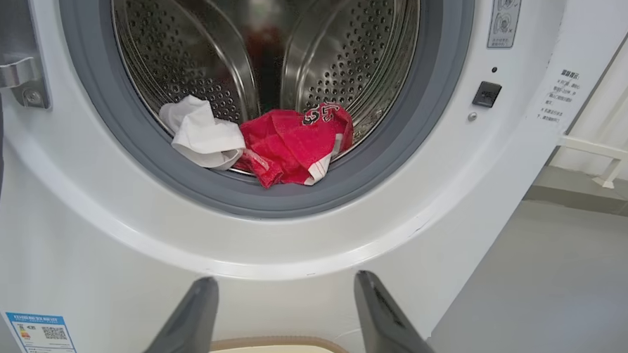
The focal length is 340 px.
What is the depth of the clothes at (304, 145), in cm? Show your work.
Physical size ≈ 12.5 cm
Edges: (242, 154), (352, 139)
Apparent size = √((352 − 242)² + (154 − 139)²) = 111 px
Depth = focal length × physical size ÷ apparent size = 340 × 12.5 ÷ 111 = 38.3 cm
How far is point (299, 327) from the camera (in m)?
0.454
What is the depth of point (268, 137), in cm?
38.8
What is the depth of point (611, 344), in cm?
69.8
